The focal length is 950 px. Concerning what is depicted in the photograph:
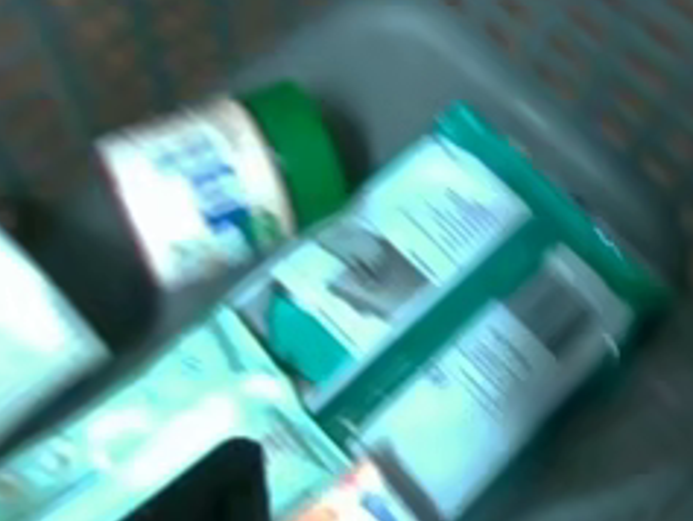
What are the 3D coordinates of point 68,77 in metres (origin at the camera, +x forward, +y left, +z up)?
(0.390, 0.107, 0.073)

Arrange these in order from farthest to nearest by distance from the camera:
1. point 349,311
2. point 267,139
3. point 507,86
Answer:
point 507,86 > point 349,311 > point 267,139

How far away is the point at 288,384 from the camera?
1.316ft

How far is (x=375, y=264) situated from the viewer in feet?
1.406

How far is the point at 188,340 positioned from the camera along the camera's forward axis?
406 millimetres

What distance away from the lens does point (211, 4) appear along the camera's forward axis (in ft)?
1.386

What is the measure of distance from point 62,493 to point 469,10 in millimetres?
284

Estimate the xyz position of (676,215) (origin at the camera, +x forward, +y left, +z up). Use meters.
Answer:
(0.437, -0.158, 0.021)

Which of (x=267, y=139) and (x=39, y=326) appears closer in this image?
(x=39, y=326)

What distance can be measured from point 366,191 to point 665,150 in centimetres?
14.2

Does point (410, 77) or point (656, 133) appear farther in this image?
point (410, 77)

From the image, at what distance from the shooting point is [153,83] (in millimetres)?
433

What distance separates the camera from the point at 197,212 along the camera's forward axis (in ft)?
1.262

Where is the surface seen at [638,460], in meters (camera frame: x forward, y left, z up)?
(0.264, -0.082, -0.056)

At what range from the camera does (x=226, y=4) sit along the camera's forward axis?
0.429 metres

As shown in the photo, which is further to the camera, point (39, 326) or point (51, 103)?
point (51, 103)

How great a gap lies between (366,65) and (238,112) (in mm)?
114

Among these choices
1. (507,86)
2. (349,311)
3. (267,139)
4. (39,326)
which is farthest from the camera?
(507,86)

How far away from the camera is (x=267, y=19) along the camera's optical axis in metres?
0.458

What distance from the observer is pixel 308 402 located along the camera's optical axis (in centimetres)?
40.5

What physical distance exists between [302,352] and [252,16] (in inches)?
6.23

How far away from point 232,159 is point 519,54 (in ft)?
0.550
